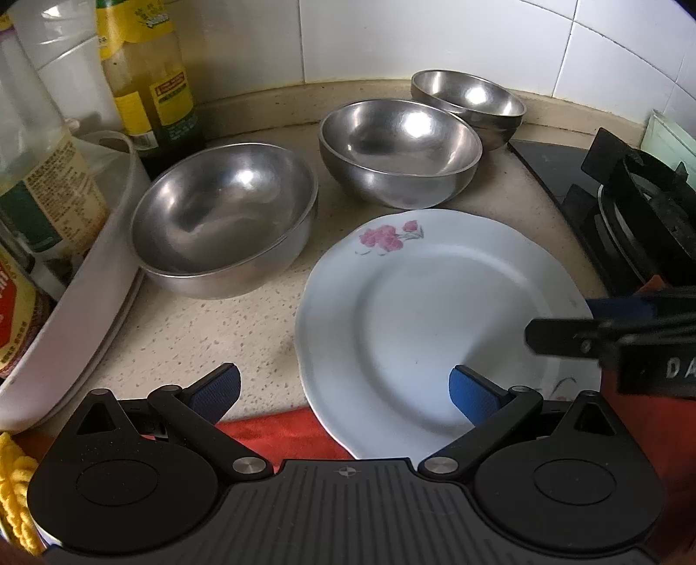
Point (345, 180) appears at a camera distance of 20.4 cm.
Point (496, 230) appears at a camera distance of 20.4 cm.
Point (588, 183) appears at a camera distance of 26.3 cm.
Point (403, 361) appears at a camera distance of 16.3 cm.
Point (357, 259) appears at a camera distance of 19.2 cm.
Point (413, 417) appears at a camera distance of 14.3 cm.
